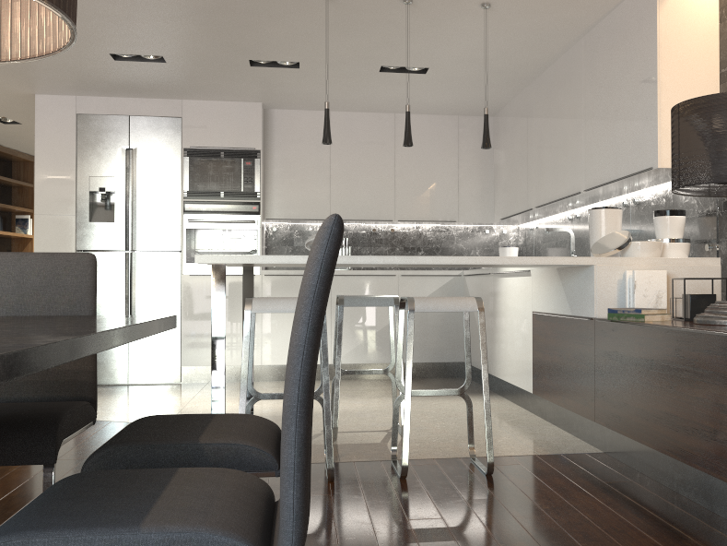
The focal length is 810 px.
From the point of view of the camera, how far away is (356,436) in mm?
4603

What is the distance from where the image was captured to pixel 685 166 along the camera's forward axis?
326 cm

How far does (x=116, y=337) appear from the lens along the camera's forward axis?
1.75 meters

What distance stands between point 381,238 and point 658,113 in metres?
4.16

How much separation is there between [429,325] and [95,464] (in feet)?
18.6

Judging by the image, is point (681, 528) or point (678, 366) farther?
point (678, 366)

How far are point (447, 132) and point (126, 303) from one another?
3324 mm

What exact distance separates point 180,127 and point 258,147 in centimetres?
69

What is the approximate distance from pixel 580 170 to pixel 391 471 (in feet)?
8.59

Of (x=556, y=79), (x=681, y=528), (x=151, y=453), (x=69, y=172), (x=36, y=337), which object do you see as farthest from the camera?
(x=69, y=172)

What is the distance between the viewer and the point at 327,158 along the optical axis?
25.1 ft

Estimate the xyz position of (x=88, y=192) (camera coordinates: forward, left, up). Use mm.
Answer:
(7262, 2360, 698)

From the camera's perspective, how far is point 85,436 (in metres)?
4.76

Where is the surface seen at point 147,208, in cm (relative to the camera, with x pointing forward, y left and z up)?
(729, 187, 56)

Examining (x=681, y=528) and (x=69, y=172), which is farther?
(x=69, y=172)

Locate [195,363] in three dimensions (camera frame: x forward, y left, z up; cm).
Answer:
(730, 146, -80)

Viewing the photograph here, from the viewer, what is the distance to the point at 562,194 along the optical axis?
18.7 feet

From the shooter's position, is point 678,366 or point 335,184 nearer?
point 678,366

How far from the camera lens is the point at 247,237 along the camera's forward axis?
736 cm

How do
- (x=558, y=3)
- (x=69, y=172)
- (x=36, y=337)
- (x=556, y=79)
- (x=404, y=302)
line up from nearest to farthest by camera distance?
(x=36, y=337) < (x=404, y=302) < (x=558, y=3) < (x=556, y=79) < (x=69, y=172)

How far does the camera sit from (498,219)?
24.9 ft

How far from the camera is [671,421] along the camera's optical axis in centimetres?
320

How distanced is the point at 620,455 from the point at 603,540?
1.26 m
